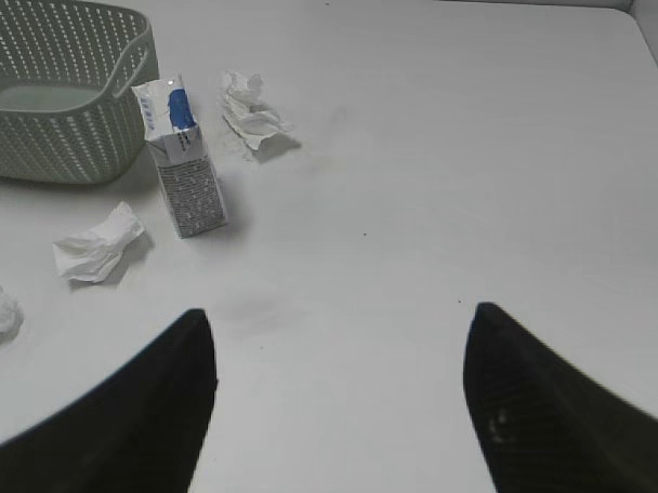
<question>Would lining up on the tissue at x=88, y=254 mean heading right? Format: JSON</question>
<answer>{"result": false}</answer>
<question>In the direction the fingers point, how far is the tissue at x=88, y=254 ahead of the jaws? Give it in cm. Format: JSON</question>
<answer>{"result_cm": 27}</answer>
